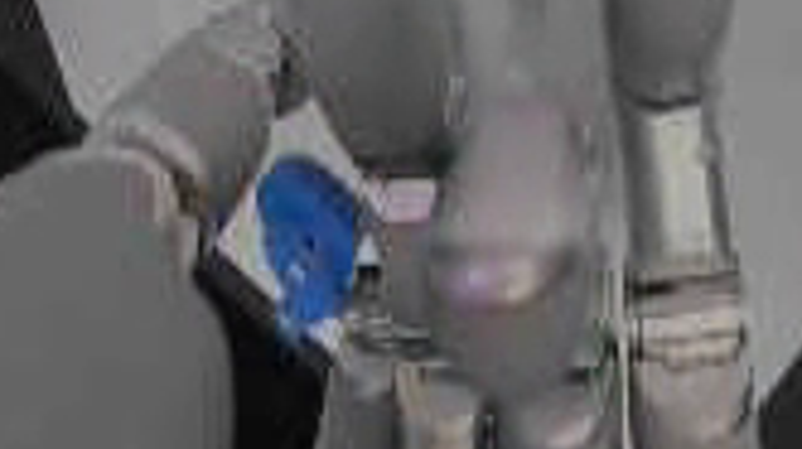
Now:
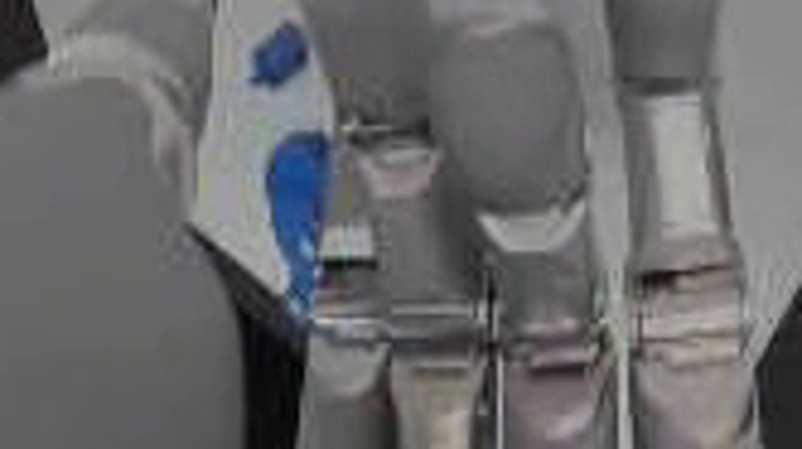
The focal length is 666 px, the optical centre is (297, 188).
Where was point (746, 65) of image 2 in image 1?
[743, 160]
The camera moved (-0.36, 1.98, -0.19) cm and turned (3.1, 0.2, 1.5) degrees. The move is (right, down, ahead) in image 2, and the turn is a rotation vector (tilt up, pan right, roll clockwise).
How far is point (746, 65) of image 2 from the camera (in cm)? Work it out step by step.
Match in image 1: (743, 160)
Lens distortion: too large to triangulate
Depth by eye ≈ 11.8 cm
